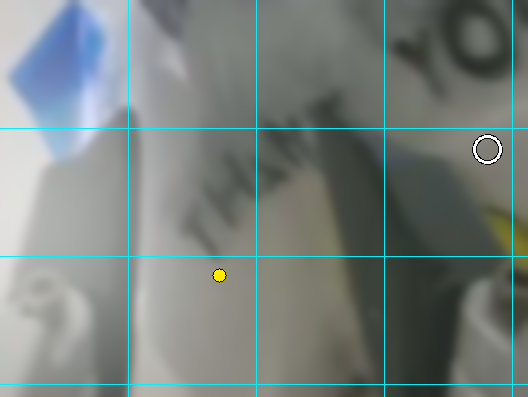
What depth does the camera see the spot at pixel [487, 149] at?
About 284 millimetres.

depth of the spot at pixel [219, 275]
About 350 millimetres.

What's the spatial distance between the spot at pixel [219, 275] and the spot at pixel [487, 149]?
About 141 millimetres.

